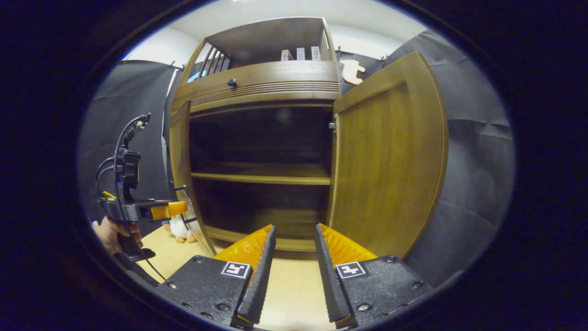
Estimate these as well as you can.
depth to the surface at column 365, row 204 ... 21.1 centimeters
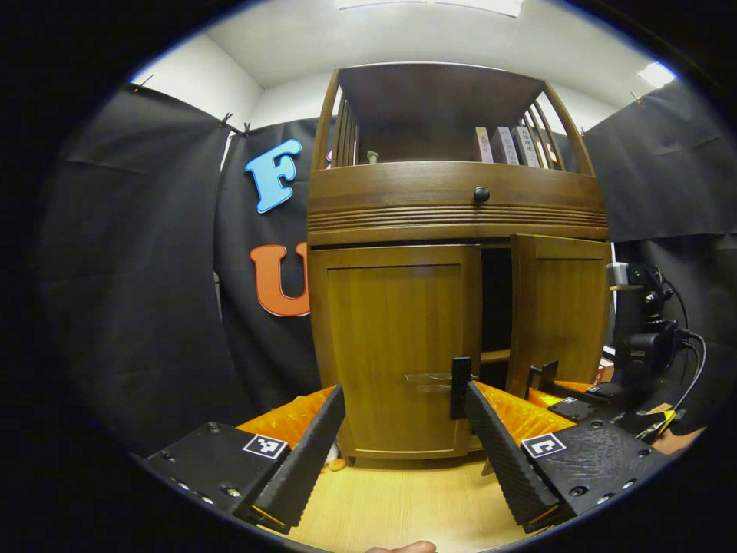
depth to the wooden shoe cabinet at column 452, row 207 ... 34.1 centimeters
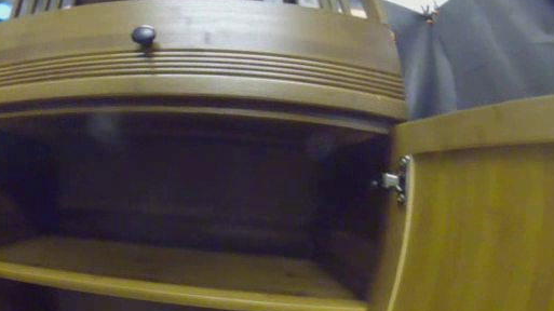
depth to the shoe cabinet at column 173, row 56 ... 34.8 centimeters
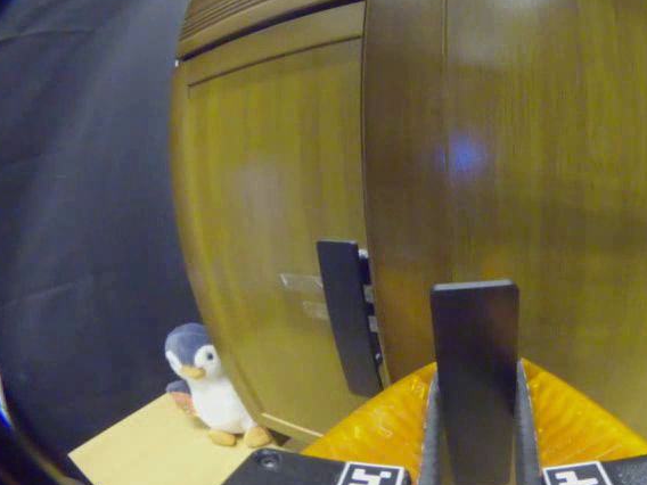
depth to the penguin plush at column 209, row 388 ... 51.8 centimeters
